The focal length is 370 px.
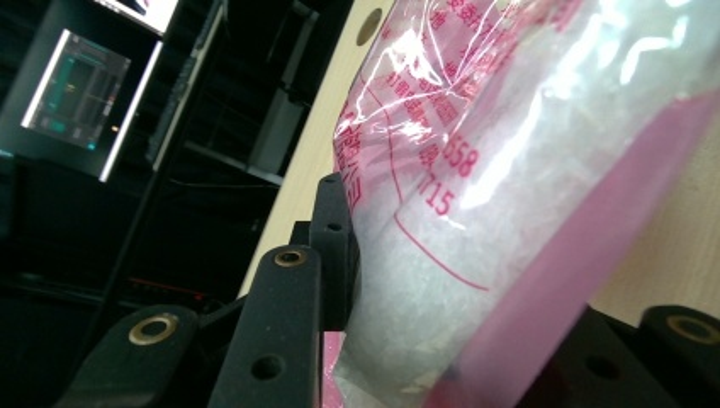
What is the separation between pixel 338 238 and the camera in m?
0.088

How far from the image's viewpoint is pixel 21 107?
1291 mm

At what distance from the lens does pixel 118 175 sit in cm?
146.5

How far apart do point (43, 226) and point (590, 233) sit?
77.27 inches

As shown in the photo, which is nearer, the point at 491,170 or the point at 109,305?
the point at 491,170

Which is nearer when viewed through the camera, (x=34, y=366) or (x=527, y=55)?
(x=527, y=55)

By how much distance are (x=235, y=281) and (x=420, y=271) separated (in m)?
1.917

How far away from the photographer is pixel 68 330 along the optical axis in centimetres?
152.0

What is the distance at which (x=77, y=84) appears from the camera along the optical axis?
1.340 meters

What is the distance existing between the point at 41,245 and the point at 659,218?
200.2 cm

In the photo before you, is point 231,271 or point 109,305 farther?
point 231,271

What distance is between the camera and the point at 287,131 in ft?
5.624

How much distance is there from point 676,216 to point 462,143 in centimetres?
12.9

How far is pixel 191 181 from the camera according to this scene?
1.652 metres

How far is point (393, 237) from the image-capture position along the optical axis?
2.90 inches

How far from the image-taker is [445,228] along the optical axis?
0.064 m

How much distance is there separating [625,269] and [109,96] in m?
1.690

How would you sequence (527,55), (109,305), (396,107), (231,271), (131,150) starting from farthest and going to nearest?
1. (231,271)
2. (131,150)
3. (109,305)
4. (396,107)
5. (527,55)

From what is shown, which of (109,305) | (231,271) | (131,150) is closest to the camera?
(109,305)

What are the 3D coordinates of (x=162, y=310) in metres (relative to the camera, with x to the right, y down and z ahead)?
(-0.035, 0.019, 0.065)

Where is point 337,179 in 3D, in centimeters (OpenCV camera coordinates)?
(-0.7, -0.8, 12.1)

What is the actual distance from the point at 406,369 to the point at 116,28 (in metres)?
1.733

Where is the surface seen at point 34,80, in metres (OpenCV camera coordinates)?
(-1.149, -0.437, 1.294)
